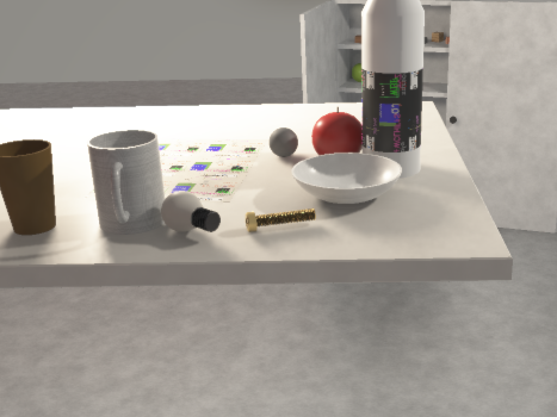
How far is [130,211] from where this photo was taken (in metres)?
0.927

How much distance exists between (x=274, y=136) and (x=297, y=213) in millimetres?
278

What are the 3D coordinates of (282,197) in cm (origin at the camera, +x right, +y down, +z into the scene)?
(0.5, -1.6, 103.4)

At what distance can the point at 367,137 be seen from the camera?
1.083 m

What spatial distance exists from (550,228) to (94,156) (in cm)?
222.3

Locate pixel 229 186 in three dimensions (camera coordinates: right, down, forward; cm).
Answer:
(-7.0, -3.2, 108.3)

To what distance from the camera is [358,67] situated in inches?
114.27

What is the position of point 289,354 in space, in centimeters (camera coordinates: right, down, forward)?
(3.1, 41.1, 208.9)

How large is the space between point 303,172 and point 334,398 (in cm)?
100.0

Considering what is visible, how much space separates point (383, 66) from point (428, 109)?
445 millimetres

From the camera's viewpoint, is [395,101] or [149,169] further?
[395,101]

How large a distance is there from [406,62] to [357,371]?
1.164 metres

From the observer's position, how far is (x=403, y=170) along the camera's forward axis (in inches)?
42.58

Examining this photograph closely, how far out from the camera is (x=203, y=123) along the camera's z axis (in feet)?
4.632

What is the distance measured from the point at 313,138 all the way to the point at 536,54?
1.689 metres

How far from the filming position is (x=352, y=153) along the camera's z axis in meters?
1.084

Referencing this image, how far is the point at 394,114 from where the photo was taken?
1.048m

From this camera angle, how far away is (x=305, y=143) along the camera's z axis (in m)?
1.265

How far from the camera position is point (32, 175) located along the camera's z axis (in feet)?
3.014
